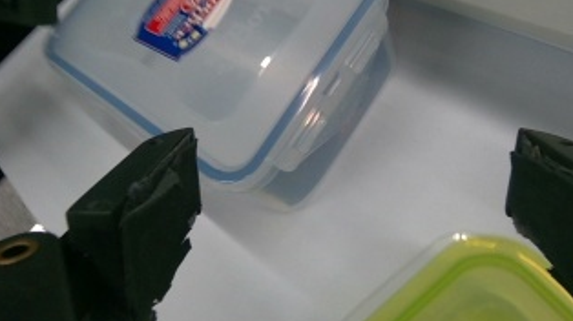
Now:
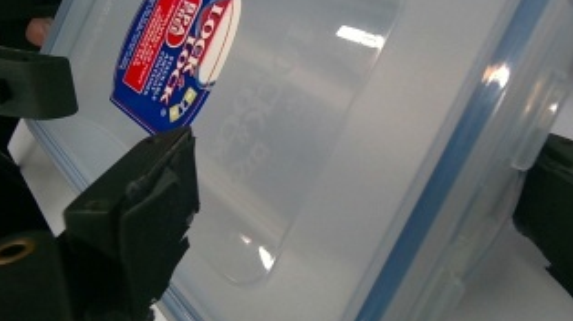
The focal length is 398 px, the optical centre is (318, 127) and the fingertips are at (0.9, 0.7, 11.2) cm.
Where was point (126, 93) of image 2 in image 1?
[147, 35]
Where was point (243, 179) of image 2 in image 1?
[216, 77]
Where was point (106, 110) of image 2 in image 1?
[129, 45]
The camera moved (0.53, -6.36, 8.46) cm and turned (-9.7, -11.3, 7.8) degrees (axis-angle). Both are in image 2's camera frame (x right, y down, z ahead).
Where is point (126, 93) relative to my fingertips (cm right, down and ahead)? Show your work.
In image 1: (147, 35)
Lens distortion: small
Corrected for the turn = (147, 35) rotated by (9.7, 11.3, -7.8) degrees = (213, -12)
Parallax in y = -12 - 93 = -105 px
Pixels from centre = -12 - 127 = -139 px
Depth = (focal length * move down - pixels from centre * move ahead) / parallax = (398 * (-6.36) - (-139) * 8.46) / (-105) = (-2531.28 - (-1175.94)) / (-105) = -1355.34 / (-105) = 12.9 cm
Right of the camera = (x - centre x) * depth / focal length = (126 - 318) * 12.9 / 398 = -6.2 cm
Down from the camera = (y - centre y) * depth / focal length = (93 - 127) * 12.9 / 398 = -1.1 cm
From the fingertips = (right, down, depth) - fingertips = (-6.2, -1.1, 12.9) - (0.9, 0.7, 11.2) = (-7.1, -1.8, 1.7) cm
Between the fingers? no
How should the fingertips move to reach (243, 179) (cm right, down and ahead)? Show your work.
In image 1: (216, 77)
Lens distortion: small
Corrected for the turn = (216, 77) rotated by (9.7, 11.3, -7.8) degrees = (284, 18)
Parallax in y = 18 - 179 = -161 px
Pixels from centre = 18 - 127 = -109 px
Depth = (focal length * move down - pixels from centre * move ahead) / parallax = (398 * (-6.36) - (-109) * 8.46) / (-161) = (-2531.28 - (-922.14)) / (-161) = -1609.14 / (-161) = 10.0 cm
Right of the camera = (x - centre x) * depth / focal length = (243 - 318) * 10.0 / 398 = -1.9 cm
Down from the camera = (y - centre y) * depth / focal length = (179 - 127) * 10.0 / 398 = 1.3 cm
From the fingertips = (right, down, depth) - fingertips = (-1.9, 1.3, 10.0) - (0.9, 0.7, 11.2) = (-2.8, 0.6, -1.2) cm
Between the fingers? maybe
